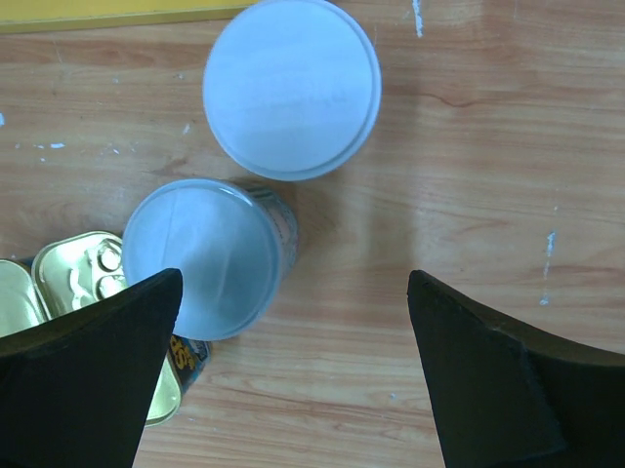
- Please report the distance between the lens and the surface at (x=437, y=412). Report lengths in inches. Digits only.
= 4.6
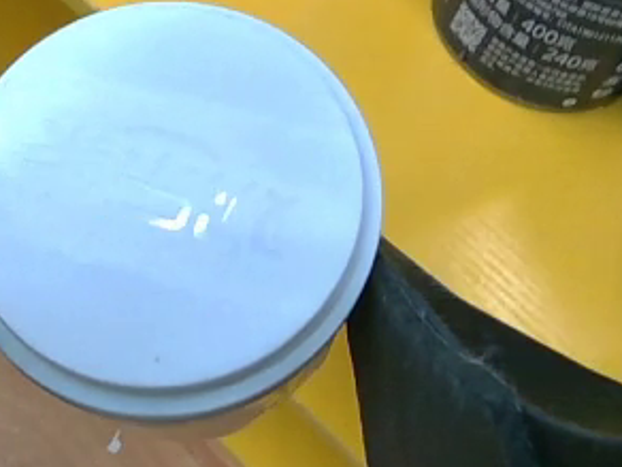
- Please report the distance between the lens and the surface at (x=54, y=199). Report lengths in inches. Digits only.
= 4.5
